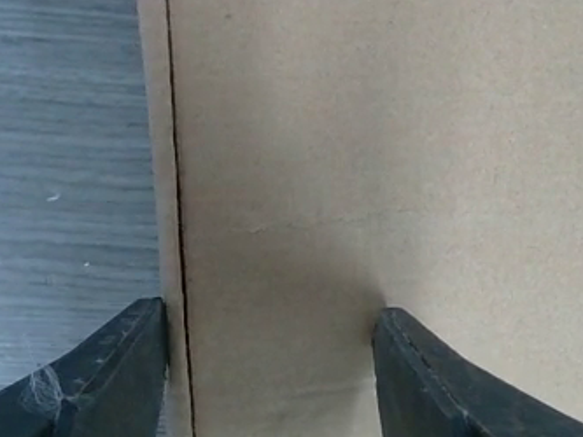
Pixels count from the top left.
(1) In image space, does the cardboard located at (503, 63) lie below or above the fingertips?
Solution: Above
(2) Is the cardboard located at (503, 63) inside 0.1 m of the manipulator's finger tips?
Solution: Yes
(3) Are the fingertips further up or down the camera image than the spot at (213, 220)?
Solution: Down
